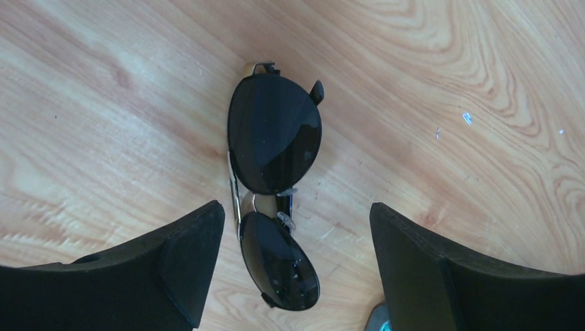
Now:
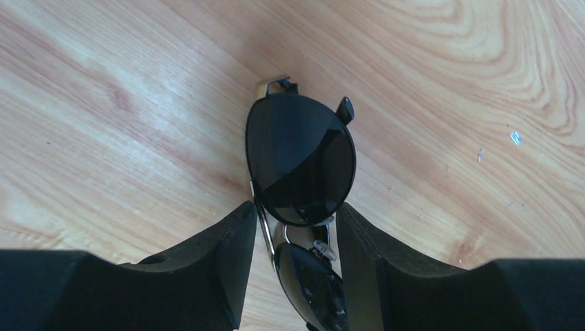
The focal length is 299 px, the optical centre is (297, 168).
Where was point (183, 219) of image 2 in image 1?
[176, 189]
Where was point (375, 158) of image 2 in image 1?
[346, 135]
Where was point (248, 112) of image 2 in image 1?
[234, 90]
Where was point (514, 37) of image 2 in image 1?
[460, 30]
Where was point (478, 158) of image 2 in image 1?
[436, 135]
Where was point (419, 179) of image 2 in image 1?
[386, 154]
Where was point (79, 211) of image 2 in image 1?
[81, 181]
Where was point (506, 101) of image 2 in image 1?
[457, 85]
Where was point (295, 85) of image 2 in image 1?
[278, 70]
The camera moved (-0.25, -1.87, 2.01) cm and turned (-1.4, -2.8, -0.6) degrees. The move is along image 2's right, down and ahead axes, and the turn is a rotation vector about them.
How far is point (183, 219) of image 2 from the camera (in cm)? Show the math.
Same point in image 1: (176, 189)
Lens distortion: small
Corrected for the turn = (176, 189) rotated by (1.4, 2.8, 0.6) degrees = (193, 180)
Parallax in y = 180 - 219 = -39 px
Pixels from centre = 180 - 168 = 12 px
Depth = (focal length · move down - pixels from centre · move ahead) / parallax = (299 · (-1.87) - 12 · 2.01) / (-39) = (-559.13 - 24.12) / (-39) = -583.25 / (-39) = 15.0 cm
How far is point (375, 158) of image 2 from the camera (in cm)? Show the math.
Same point in image 1: (346, 135)
Lens distortion: small
Corrected for the turn = (346, 135) rotated by (1.4, 2.8, 0.6) degrees = (362, 128)
Parallax in y = 128 - 158 = -30 px
Pixels from centre = 128 - 168 = -40 px
Depth = (focal length · move down - pixels from centre · move ahead) / parallax = (299 · (-1.87) - (-40) · 2.01) / (-30) = (-559.13 - (-80.4)) / (-30) = -478.73 / (-30) = 16.0 cm
